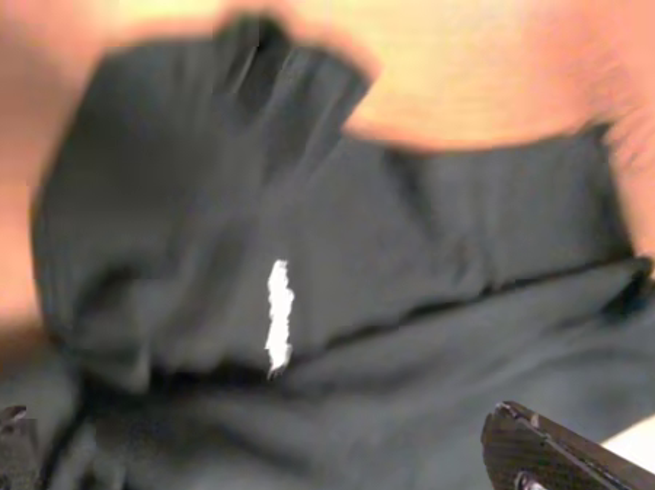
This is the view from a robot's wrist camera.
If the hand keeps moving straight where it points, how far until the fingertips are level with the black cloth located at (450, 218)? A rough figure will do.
11in.
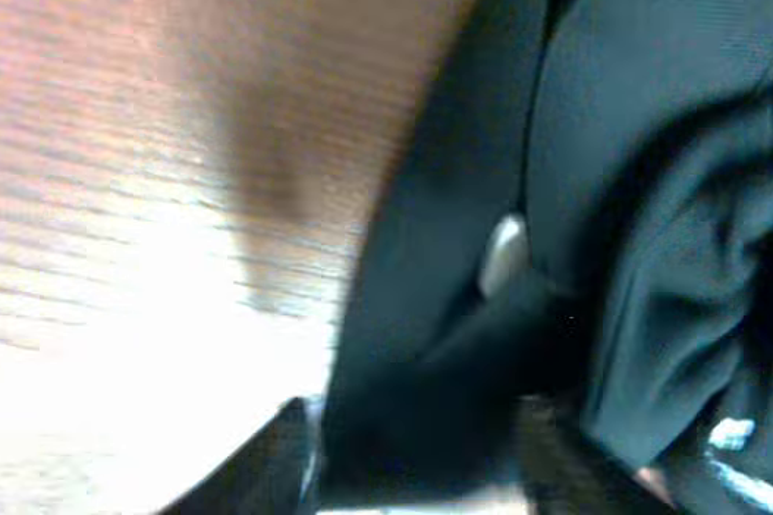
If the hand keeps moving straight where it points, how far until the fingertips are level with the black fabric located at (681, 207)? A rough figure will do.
3in.
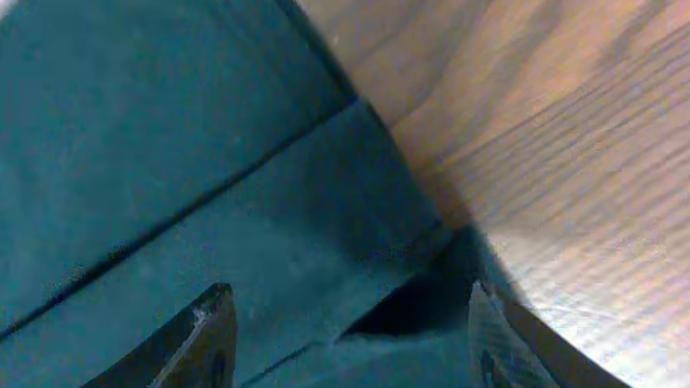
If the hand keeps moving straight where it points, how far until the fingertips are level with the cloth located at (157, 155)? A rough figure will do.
3in.
